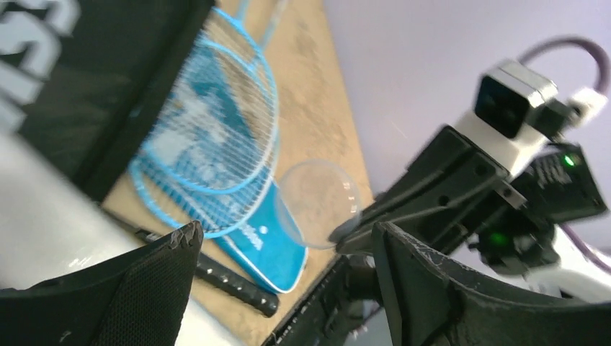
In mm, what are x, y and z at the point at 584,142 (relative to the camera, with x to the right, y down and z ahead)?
(537, -66, 599)

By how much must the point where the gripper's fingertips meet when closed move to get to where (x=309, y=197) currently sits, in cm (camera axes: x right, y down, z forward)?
(0.7, -1.0, 6.8)

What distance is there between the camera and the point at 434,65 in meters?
0.689

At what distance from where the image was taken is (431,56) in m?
0.687

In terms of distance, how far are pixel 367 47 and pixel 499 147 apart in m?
0.602

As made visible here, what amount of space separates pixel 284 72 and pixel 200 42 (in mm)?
195

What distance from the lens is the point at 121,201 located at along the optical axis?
27.2 cm

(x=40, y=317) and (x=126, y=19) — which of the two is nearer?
(x=40, y=317)

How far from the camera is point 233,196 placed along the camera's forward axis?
0.374m

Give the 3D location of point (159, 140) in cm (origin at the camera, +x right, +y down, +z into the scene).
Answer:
(-14.8, -3.5, 30.2)

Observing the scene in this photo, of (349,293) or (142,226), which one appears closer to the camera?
(142,226)

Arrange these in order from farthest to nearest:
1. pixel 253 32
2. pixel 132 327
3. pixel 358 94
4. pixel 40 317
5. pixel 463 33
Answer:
pixel 358 94
pixel 463 33
pixel 253 32
pixel 132 327
pixel 40 317

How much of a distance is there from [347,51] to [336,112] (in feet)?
0.618

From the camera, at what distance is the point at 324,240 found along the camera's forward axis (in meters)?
0.209

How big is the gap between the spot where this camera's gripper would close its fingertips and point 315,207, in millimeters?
66

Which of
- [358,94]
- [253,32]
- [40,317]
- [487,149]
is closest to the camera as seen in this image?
[40,317]

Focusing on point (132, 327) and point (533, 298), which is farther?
point (132, 327)

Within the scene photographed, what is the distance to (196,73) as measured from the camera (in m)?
0.349

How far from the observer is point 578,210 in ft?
0.803

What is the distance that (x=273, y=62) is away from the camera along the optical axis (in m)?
0.514

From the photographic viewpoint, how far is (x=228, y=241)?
35.8 centimetres

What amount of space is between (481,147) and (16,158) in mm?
311

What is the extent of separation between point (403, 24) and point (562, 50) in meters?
0.309

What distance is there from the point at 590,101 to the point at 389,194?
136mm

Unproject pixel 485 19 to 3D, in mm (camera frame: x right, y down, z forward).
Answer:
(358, -319, 623)

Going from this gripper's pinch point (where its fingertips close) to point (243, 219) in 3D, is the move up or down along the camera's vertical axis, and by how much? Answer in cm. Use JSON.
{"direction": "down", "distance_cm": 2.7}

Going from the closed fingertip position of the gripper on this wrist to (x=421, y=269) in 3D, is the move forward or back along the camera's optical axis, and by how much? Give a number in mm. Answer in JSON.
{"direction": "back", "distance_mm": 49}
